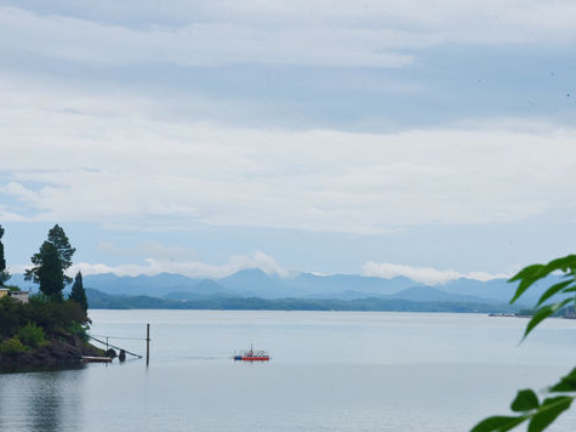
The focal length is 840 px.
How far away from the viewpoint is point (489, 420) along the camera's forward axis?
195 cm

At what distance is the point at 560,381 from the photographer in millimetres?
1958

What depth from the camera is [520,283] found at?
7.81ft

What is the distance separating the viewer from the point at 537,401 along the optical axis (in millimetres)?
2013

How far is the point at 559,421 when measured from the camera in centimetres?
7884

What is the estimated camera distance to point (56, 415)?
76.6m

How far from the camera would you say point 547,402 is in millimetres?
2007
